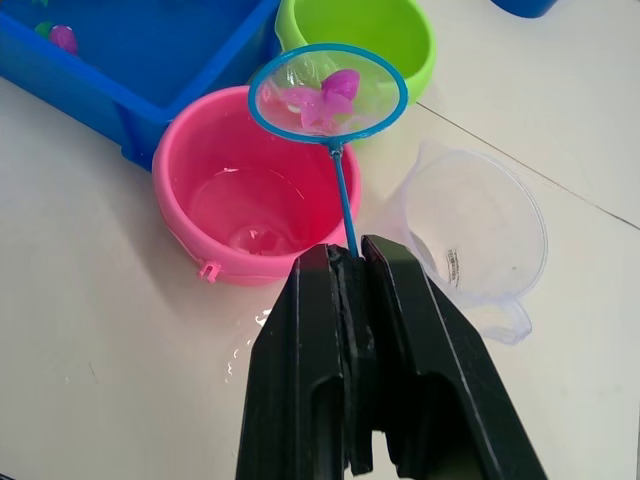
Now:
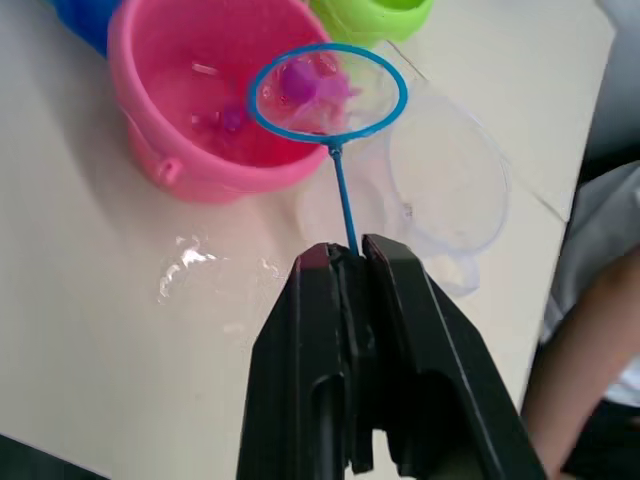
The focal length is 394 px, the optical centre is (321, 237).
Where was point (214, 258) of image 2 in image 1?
hidden
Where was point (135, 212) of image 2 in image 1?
[199, 305]
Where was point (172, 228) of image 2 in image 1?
[233, 314]
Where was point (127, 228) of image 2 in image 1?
[194, 320]
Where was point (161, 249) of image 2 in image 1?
[226, 335]
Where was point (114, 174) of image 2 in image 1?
[178, 274]
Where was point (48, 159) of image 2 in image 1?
[125, 272]
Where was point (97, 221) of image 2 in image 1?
[168, 318]
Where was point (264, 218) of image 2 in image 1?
hidden
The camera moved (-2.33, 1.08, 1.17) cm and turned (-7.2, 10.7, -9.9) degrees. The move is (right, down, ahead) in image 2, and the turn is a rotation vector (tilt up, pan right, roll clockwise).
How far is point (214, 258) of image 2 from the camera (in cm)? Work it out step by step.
Match in image 1: hidden, so can't triangulate
Depth by eye ≈ 27.9 cm
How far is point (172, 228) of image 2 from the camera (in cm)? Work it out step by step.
Match in image 1: (233, 314)
Lens distortion: small
Without the rotation = (233, 314) rotated by (7.2, -10.7, 9.9) degrees = (145, 243)
Disparity in x = 145 − 172 = -27 px
Pixels from centre = 145 − 321 = -176 px
Depth = (focal length × move right − pixels from centre × move ahead) / disparity = (394 × (-2.33) − (-176) × 1.17) / (-27) = (-918.02 − (-205.92)) / (-27) = -712.1 / (-27) = 26.4 cm
